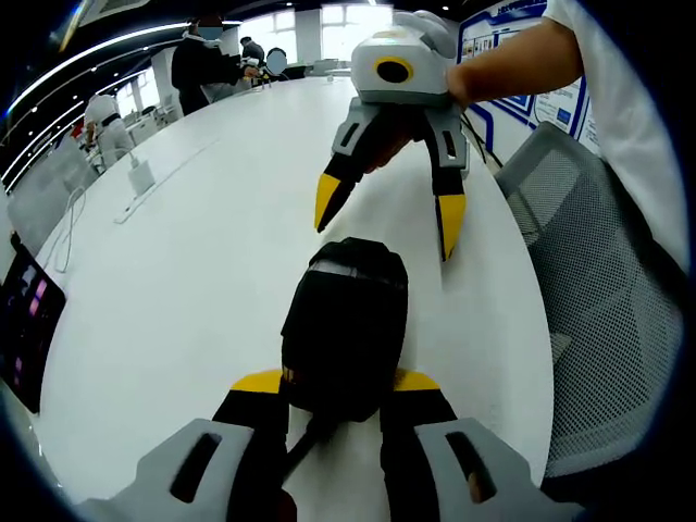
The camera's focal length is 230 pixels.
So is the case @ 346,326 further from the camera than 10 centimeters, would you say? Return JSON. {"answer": false}
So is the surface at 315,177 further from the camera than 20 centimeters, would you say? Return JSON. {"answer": true}
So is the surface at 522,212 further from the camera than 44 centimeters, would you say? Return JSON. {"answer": false}
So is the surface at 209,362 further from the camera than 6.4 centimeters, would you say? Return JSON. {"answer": true}
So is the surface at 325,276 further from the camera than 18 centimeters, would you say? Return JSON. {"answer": false}
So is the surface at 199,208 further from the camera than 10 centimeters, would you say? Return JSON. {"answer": true}
